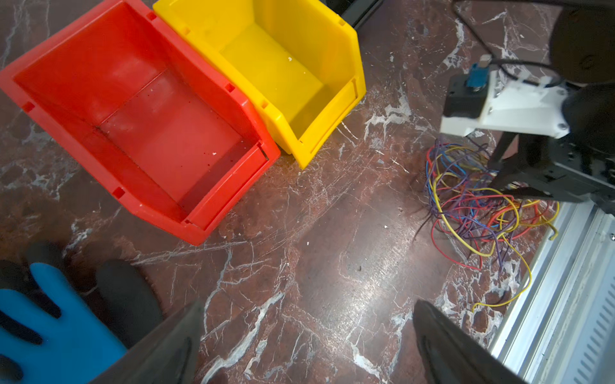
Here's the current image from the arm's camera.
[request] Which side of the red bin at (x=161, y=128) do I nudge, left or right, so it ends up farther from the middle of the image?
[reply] Right
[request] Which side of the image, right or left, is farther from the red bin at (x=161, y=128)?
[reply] Right
